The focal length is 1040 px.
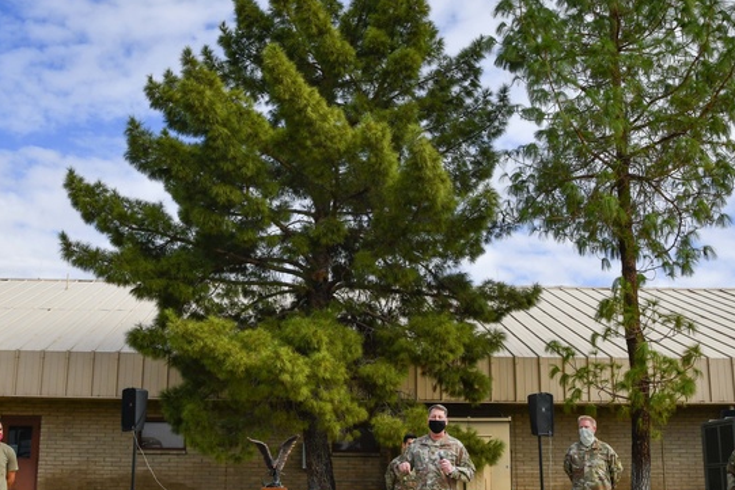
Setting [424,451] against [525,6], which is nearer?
[424,451]

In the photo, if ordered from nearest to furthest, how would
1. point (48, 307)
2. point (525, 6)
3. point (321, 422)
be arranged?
point (321, 422), point (525, 6), point (48, 307)

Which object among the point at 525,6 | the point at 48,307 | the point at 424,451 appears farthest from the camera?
the point at 48,307

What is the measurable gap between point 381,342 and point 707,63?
27.6 ft

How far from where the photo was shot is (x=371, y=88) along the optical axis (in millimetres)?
21402

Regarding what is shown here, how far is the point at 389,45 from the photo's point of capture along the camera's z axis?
21.4 meters

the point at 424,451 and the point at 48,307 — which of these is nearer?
the point at 424,451

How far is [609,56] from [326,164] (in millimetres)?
6004

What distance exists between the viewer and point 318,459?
2008cm

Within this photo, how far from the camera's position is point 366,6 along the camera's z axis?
72.1 ft

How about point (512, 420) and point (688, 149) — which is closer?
point (688, 149)

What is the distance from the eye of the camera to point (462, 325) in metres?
19.9

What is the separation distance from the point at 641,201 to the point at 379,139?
610 cm

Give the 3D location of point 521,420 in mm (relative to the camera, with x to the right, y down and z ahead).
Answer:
(3571, 4071, 24271)

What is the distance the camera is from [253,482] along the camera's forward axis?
23662 mm

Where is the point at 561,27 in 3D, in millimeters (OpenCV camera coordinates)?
(3918, -4388, 20862)

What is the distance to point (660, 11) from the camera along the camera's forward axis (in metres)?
20.6

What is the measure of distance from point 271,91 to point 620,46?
23.6 feet

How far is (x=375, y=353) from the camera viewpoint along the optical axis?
20.7 metres

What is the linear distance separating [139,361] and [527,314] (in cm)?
1071

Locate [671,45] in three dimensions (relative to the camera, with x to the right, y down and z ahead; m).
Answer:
(6.08, -4.00, 20.69)

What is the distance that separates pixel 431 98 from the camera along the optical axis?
21.7 m

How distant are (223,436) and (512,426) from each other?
7977 millimetres
